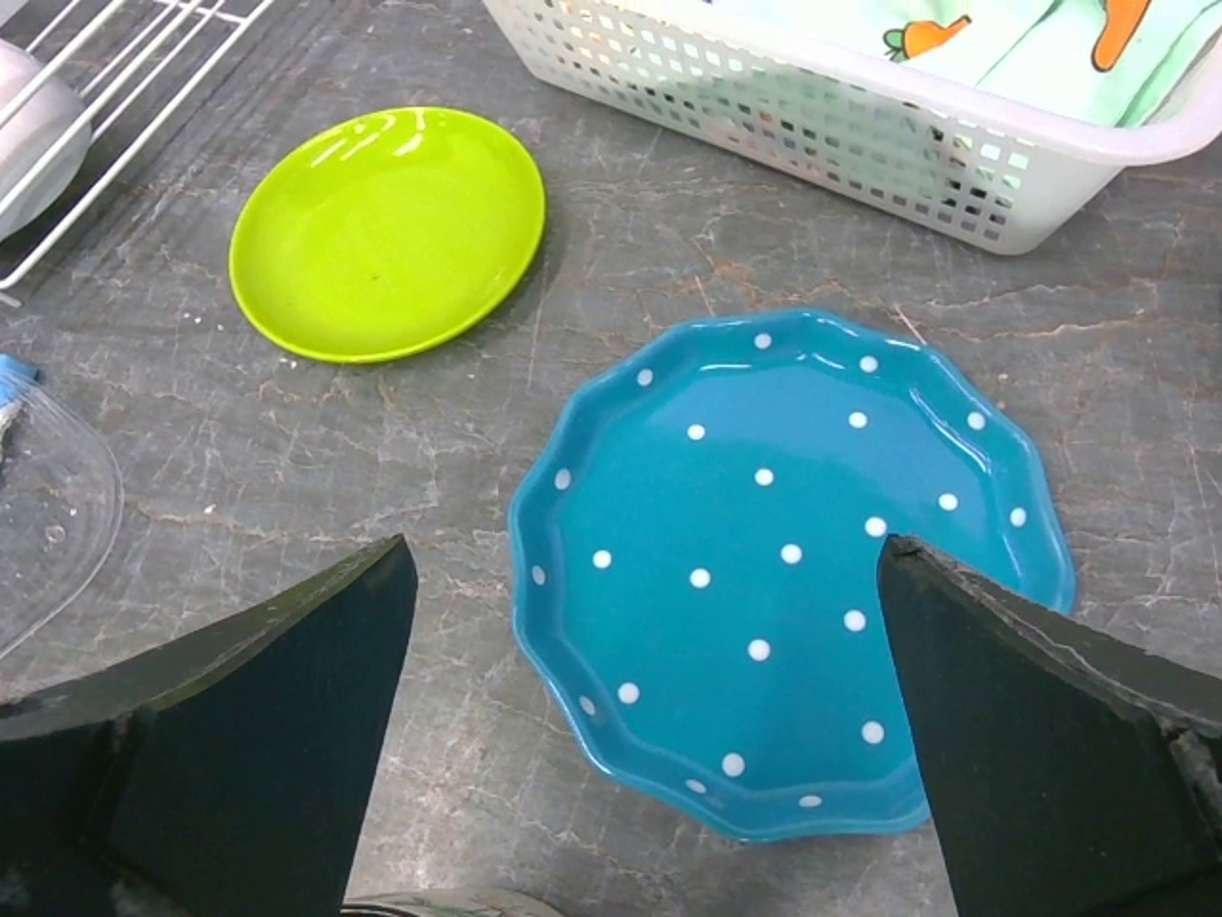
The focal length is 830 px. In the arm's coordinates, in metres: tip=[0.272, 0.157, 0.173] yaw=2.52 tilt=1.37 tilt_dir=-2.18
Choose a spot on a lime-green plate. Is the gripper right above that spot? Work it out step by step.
Lime-green plate: pixel (390, 228)
Where the gripper would land: (687, 713)
Gap right in the picture ≈ -0.140 m
Gap up in the picture ≈ 0.231 m
Picture right, in the arm's axes = (cos(yaw), sin(yaw)) = (cos(2.52), sin(2.52)) = (-0.813, 0.582)
Picture up, in the arm's axes = (-sin(yaw), cos(yaw)) = (-0.582, -0.813)
Move = gap right × picture right + gap up × picture up = -0.140 × (-0.813, 0.582) + 0.231 × (-0.582, -0.813) = (-0.021, -0.269) m
Target = tip + move = (0.272, 0.157) + (-0.021, -0.269) = (0.251, -0.112) m
Length of the move = √((-0.021)² + (-0.269)²) = 0.270 m
Lined up (within 0.02 m)? 0.270 ≥ 0.02, so no
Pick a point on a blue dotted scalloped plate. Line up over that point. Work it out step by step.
Blue dotted scalloped plate: pixel (789, 434)
Where the gripper would land: (687, 713)
Gap right in the picture ≈ 0.042 m
Gap up in the picture ≈ 0.106 m
Picture right, in the arm's axes = (cos(yaw), sin(yaw)) = (cos(2.52), sin(2.52)) = (-0.813, 0.582)
Picture up, in the arm's axes = (-sin(yaw), cos(yaw)) = (-0.582, -0.813)
Move = gap right × picture right + gap up × picture up = 0.042 × (-0.813, 0.582) + 0.106 × (-0.582, -0.813) = (-0.096, -0.062) m
Target = tip + move = (0.272, 0.157) + (-0.096, -0.062) = (0.176, 0.095) m
Length of the move = √((-0.096)² + (-0.062)²) = 0.114 m
Lined up already (within 0.02 m)? 0.114 ≥ 0.02, so no
